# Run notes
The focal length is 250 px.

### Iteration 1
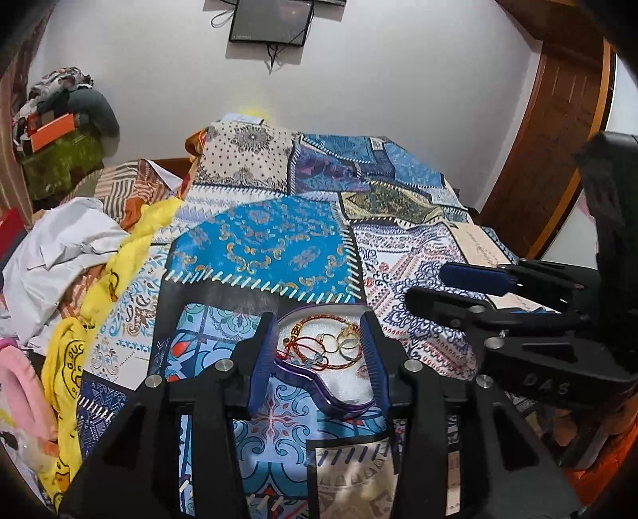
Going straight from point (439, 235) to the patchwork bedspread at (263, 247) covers 248 millimeters.

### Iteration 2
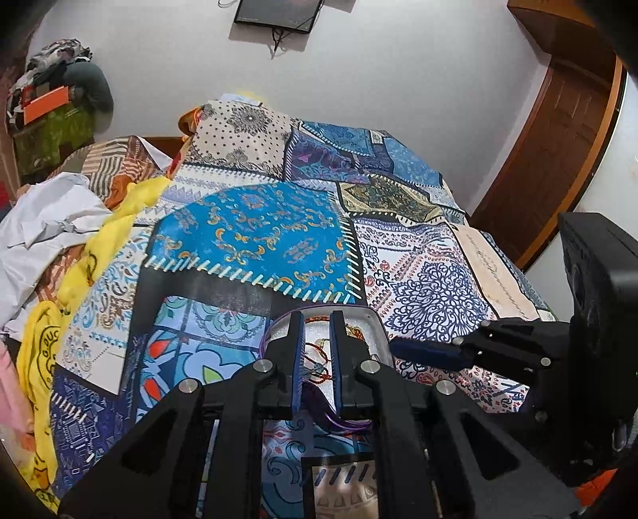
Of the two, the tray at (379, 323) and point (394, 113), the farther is point (394, 113).
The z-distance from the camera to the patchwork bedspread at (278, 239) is 266 millimeters.
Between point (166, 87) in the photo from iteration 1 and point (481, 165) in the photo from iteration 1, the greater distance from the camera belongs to point (481, 165) in the photo from iteration 1.
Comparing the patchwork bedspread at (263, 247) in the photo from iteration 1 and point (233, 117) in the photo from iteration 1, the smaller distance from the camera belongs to the patchwork bedspread at (263, 247) in the photo from iteration 1.

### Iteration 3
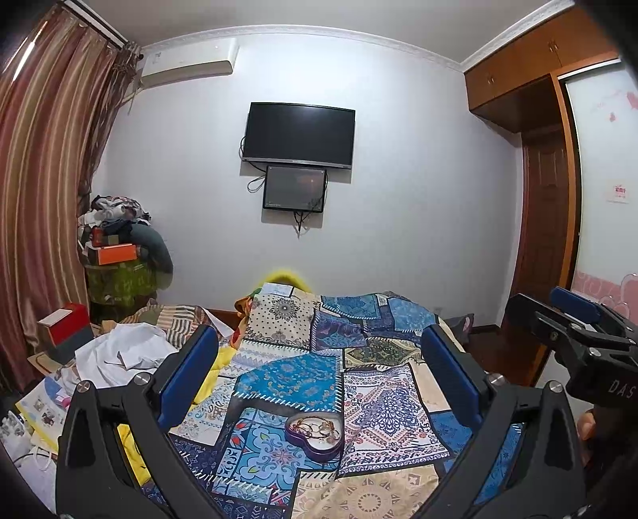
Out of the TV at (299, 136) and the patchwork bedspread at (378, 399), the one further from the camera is the TV.

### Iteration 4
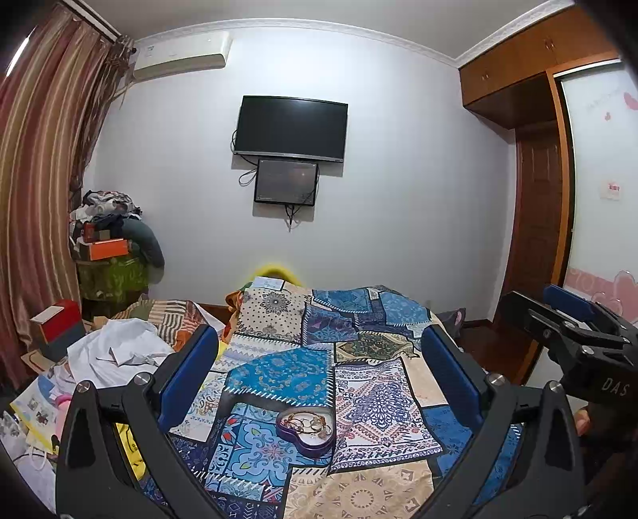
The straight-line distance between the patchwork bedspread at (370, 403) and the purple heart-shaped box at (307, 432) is 130 millimeters.
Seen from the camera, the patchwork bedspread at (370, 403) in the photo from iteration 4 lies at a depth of 384 millimeters.
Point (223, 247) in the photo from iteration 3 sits 1638 millimeters from the camera.
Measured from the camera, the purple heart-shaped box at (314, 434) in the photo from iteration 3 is 330 millimeters away.
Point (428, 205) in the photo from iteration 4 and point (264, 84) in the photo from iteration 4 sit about 1531 millimeters from each other.
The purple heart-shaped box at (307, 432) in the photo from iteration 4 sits 321 millimeters from the camera.
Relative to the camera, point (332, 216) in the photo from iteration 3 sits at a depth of 1662 millimeters.
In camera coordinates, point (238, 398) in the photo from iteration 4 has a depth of 401 millimeters.
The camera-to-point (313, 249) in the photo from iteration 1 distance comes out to 305 millimeters.
